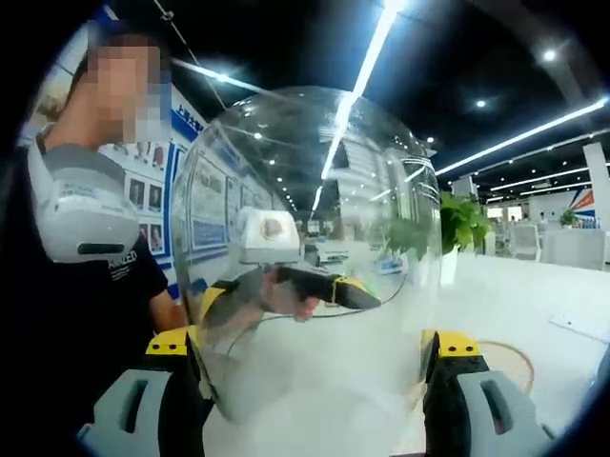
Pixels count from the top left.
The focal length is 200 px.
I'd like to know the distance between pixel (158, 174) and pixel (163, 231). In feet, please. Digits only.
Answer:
1.7
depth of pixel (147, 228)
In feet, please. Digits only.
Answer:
4.0
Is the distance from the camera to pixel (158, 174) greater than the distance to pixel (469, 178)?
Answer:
no
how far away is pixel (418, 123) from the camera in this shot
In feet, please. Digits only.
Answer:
8.7
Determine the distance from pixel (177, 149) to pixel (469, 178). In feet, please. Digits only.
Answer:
17.1
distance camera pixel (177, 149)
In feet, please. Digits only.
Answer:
5.3
